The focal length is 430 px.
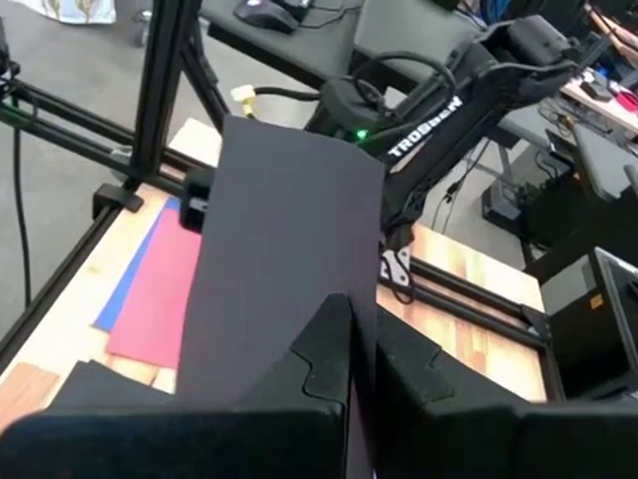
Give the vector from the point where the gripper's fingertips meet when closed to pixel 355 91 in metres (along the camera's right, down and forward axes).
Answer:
(0.028, -0.169, 0.330)

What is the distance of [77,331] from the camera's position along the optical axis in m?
0.473

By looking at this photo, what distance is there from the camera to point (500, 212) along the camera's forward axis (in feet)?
7.874

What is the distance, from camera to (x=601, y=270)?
1.285m

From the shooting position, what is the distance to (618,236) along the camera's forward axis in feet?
3.325

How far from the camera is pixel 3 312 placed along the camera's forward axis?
1179 millimetres

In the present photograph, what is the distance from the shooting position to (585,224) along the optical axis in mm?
1091

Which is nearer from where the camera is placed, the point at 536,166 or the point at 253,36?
the point at 253,36

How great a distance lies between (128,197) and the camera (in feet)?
1.966

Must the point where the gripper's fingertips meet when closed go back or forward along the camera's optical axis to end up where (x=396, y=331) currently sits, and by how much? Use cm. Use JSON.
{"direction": "back", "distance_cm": 2.8}

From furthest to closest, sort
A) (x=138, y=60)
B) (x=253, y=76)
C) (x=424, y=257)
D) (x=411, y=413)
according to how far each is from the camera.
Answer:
(x=253, y=76) > (x=138, y=60) > (x=424, y=257) > (x=411, y=413)

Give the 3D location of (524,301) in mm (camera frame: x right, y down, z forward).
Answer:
(394, 118, 831)

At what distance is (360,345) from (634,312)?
4.723ft

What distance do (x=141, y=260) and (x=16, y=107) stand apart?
30.0cm

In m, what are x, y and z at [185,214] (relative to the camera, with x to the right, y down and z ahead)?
(-0.125, -0.023, 0.402)

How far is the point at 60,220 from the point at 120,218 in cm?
101.1

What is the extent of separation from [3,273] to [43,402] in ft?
3.433

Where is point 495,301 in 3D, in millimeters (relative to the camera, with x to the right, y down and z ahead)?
(313, 110, 771)

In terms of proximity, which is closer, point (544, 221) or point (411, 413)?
point (411, 413)

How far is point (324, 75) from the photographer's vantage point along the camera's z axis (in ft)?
2.757

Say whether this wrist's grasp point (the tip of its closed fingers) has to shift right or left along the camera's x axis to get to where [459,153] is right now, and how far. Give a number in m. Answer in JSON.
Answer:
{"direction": "right", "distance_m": 0.163}

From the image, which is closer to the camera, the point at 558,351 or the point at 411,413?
the point at 411,413

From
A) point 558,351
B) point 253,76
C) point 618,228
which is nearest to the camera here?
point 618,228

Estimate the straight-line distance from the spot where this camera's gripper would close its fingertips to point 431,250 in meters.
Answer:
0.729

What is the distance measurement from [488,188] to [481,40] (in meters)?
2.286

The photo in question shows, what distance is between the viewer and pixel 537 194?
2337 millimetres

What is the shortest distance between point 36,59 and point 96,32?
1.218 ft
